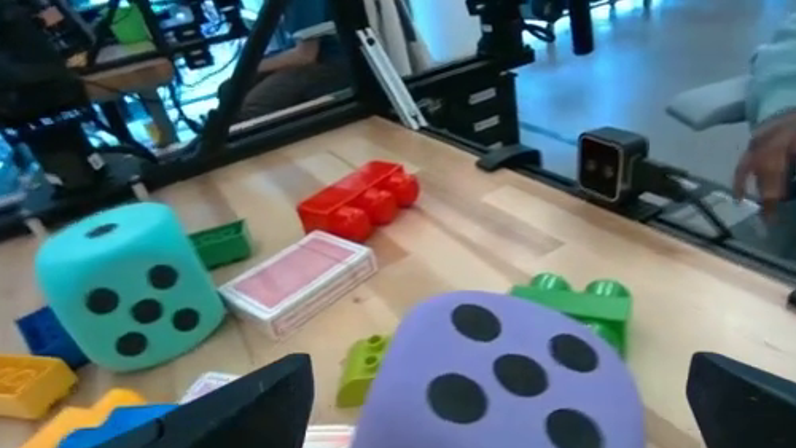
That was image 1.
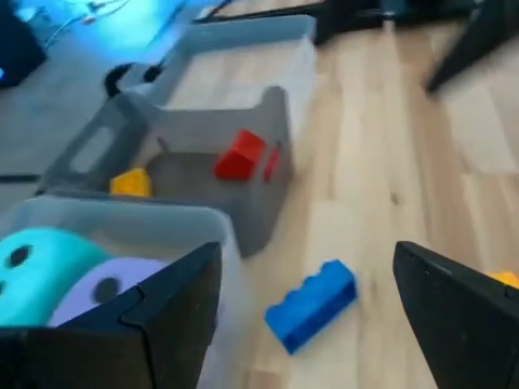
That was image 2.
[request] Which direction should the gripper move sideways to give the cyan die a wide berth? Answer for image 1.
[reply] right
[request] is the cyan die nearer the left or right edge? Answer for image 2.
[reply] left
